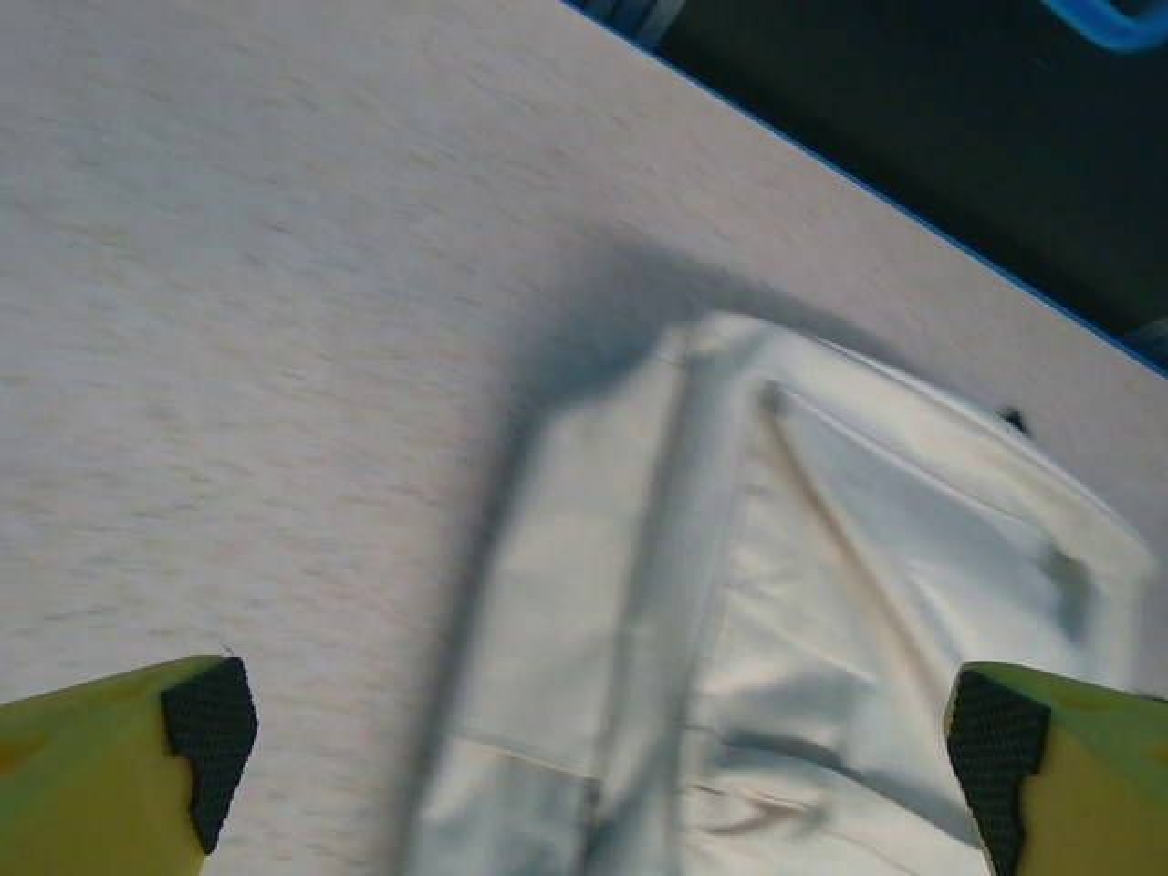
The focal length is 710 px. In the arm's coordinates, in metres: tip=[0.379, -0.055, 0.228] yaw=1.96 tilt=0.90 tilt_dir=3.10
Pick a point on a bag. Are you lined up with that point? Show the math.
Bag: pixel (822, 603)
Spot straight below the gripper: (339, 679)
Offset right in the picture ~ 0.164 m
Offset up in the picture ~ 0.030 m
Picture right, in the arm's axes = (cos(yaw), sin(yaw)) = (cos(1.96), sin(1.96)) = (-0.379, 0.925)
Picture up, in the arm's axes = (-sin(yaw), cos(yaw)) = (-0.925, -0.379)
Move = offset right * picture right + offset up * picture up = 0.164 * (-0.379, 0.925) + 0.030 * (-0.925, -0.379) = (-0.090, 0.140) m
Target = tip + move = (0.379, -0.055) + (-0.090, 0.140) = (0.289, 0.085) m
Distance to move = sqrt((-0.090)**2 + 0.140**2) = 0.166 m
Lined up (within 0.02 m)? 0.166 >= 0.02, so no
